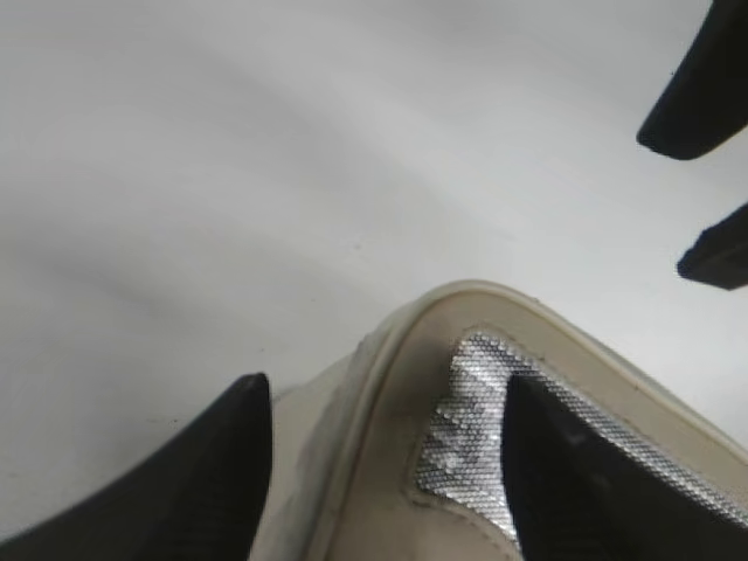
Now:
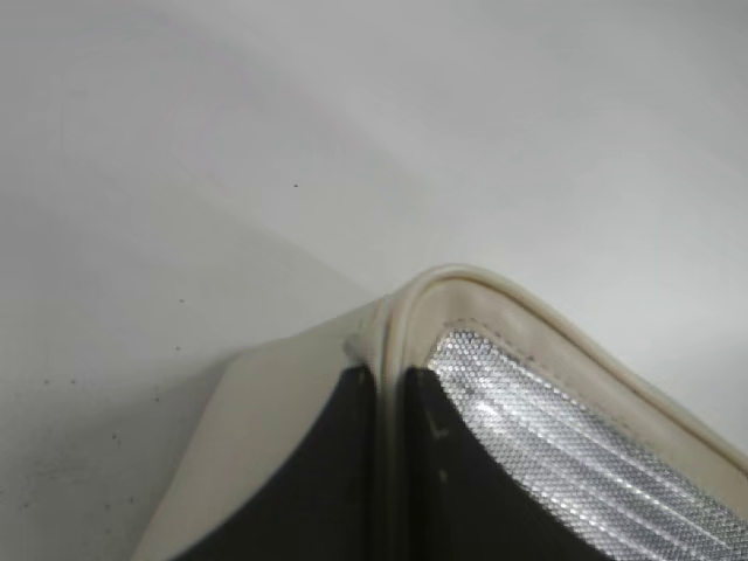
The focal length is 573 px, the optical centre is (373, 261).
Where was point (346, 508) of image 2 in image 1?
on the gripper
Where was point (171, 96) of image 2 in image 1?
[244, 180]
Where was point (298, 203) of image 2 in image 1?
[352, 266]
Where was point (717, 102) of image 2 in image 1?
out of view
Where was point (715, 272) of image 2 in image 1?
out of view
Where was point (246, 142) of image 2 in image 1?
[306, 214]
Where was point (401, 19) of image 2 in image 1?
[440, 100]
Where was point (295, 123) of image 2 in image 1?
[348, 196]
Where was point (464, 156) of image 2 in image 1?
[501, 217]
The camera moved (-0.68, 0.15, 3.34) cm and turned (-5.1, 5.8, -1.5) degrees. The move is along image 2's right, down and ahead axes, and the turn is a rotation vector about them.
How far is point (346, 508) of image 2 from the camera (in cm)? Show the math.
Match in image 1: it moves with the camera, so can't triangulate
Depth ≈ 7.2 cm
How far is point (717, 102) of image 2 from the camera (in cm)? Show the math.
Match in image 1: out of view, so can't triangulate
Depth ≈ 39.9 cm
